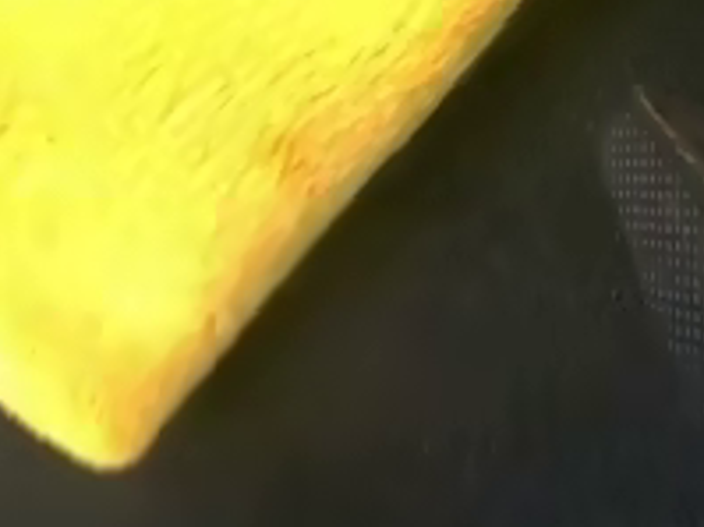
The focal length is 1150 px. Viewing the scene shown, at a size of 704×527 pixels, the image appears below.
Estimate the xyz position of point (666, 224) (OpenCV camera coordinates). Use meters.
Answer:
(0.030, -0.004, 0.121)

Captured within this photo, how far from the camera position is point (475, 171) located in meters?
0.161

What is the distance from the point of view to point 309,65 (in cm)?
13.9

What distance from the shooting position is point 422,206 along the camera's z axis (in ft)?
0.539

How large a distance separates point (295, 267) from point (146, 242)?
20 mm

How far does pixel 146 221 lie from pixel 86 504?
0.203ft

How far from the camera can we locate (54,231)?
150 millimetres

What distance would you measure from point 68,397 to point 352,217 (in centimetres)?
4.7

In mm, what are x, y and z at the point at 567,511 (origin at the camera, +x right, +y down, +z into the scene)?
(27, 33, 166)

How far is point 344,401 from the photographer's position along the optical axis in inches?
6.78

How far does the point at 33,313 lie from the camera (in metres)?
0.153

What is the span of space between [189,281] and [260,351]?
0.027 meters

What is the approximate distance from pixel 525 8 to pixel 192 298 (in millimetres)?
58

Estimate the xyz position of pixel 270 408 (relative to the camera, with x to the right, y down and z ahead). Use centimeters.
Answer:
(-1.3, 2.2, 17.6)

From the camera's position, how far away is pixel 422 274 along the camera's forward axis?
16.6cm

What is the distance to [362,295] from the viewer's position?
6.64 inches

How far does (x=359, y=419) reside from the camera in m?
0.172
